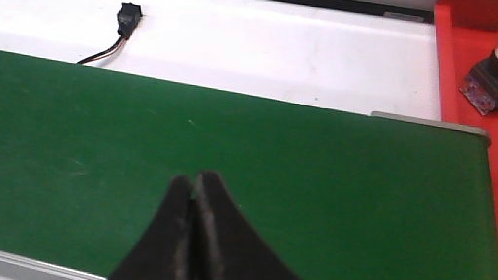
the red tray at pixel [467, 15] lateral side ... Right
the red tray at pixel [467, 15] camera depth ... 18 in
